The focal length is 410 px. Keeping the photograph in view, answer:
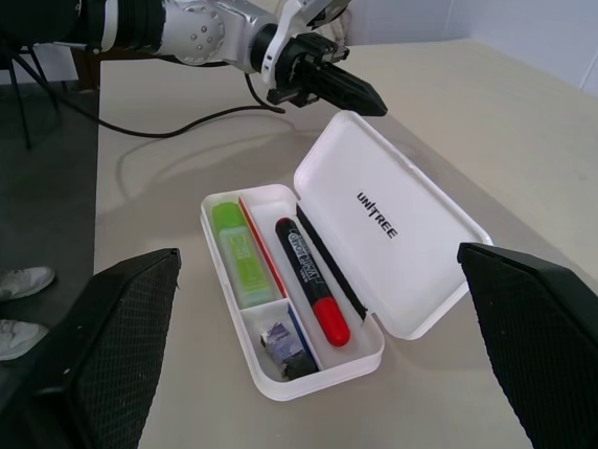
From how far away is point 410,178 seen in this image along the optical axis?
0.30m

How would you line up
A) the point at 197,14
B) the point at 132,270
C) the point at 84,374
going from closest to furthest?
the point at 84,374 < the point at 132,270 < the point at 197,14

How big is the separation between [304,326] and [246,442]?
88mm

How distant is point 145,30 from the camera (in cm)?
33.5

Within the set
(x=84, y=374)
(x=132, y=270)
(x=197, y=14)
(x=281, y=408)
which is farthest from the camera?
(x=197, y=14)

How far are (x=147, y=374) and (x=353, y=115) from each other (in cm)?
30.8

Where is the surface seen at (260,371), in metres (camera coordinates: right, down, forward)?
(-0.022, 0.086, 0.240)

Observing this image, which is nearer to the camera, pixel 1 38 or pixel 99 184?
pixel 1 38

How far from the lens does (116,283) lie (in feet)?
0.24

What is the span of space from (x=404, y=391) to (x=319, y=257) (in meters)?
0.12

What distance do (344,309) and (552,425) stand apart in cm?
23.6

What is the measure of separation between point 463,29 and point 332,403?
913 millimetres

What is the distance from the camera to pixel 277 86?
0.39 meters

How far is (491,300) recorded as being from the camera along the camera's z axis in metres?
0.09

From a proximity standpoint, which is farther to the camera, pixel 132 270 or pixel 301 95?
pixel 301 95

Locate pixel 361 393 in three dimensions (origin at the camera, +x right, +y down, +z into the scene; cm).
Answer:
(3.9, 10.4, 25.4)

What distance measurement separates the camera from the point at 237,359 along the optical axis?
26.8 centimetres

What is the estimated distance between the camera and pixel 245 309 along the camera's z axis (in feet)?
0.94

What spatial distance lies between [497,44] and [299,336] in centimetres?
81.8

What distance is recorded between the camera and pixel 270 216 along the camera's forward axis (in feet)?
1.24

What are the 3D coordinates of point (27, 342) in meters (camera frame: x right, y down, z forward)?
(-0.676, 0.295, 0.995)

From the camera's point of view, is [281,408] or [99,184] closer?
[281,408]

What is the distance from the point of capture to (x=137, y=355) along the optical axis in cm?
7.3
